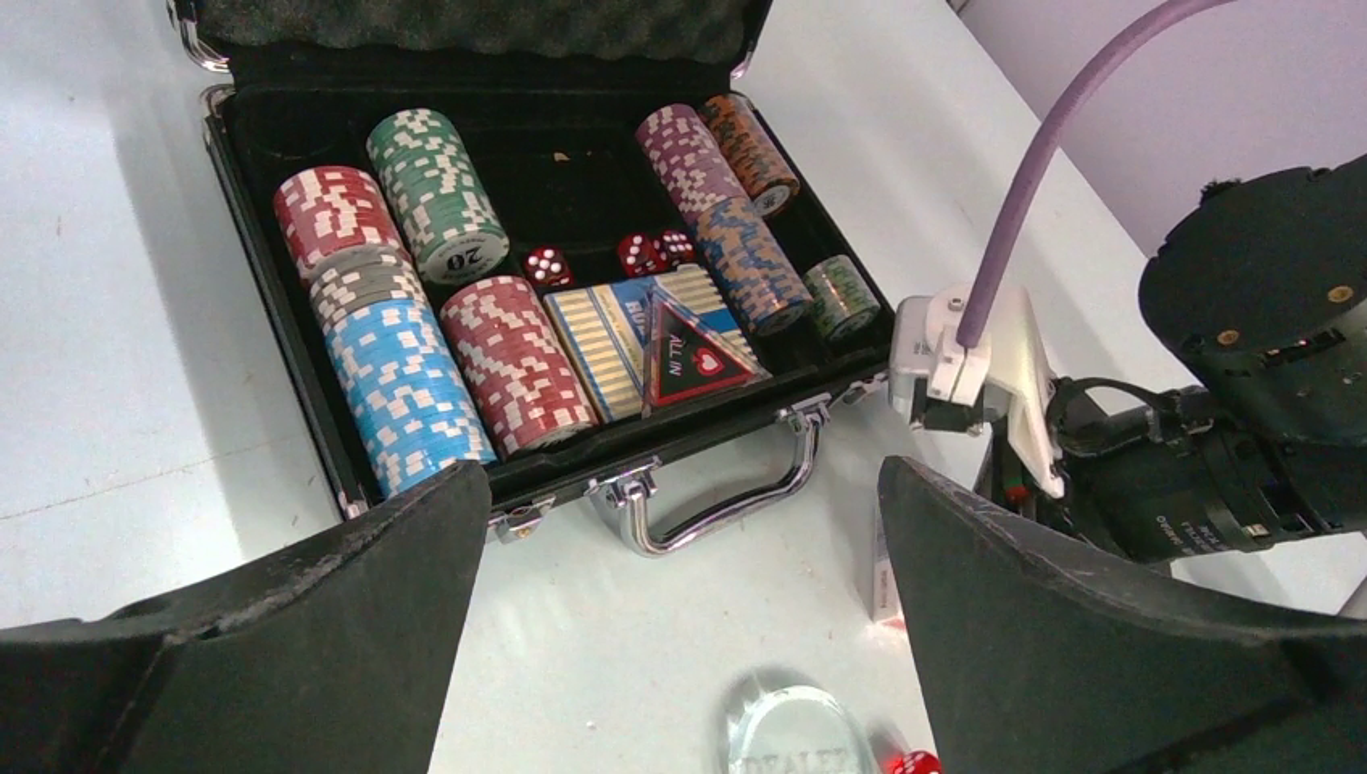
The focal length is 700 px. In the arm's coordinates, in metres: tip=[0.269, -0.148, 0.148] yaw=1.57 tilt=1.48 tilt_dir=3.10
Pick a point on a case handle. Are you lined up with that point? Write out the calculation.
Case handle: at (624, 492)
Going straight down, the gripper lands at: (523, 629)
Gap right in the picture ≈ 0.026 m
Gap up in the picture ≈ 0.048 m
Picture right, in the arm's axes = (cos(yaw), sin(yaw)) = (cos(1.57), sin(1.57)) = (0.001, 1.000)
Picture up, in the arm's axes = (-sin(yaw), cos(yaw)) = (-1.000, 0.001)
Move = gap right × picture right + gap up × picture up = 0.026 × (0.001, 1.000) + 0.048 × (-1.000, 0.001) = (-0.048, 0.026) m
Target = tip + move = (0.269, -0.148) + (-0.048, 0.026) = (0.221, -0.122) m
Length of the move = √((-0.048)² + 0.026²) = 0.055 m
Lined up (within 0.02 m)? 0.055 ≥ 0.02, so no
